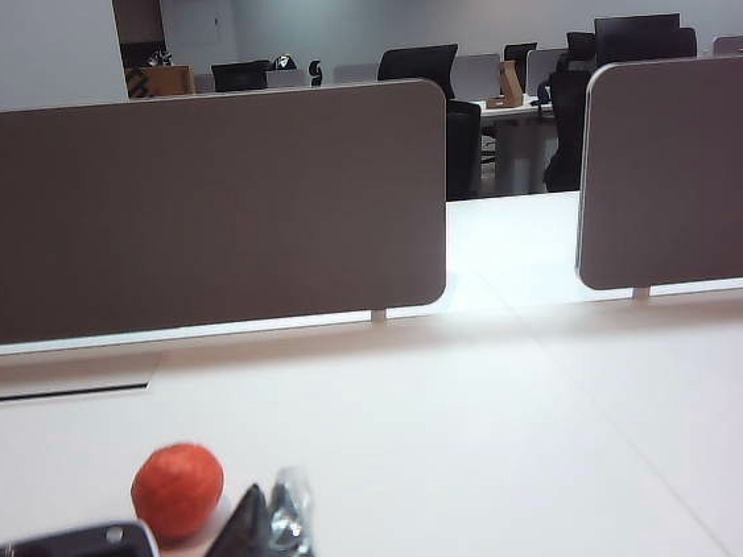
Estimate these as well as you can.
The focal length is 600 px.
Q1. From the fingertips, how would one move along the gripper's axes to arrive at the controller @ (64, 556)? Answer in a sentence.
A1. The TCP reaches the controller @ (64, 556) after a tool-frame translation of 18.7 centimetres left, 32.9 centimetres down and 19.6 centimetres forward.

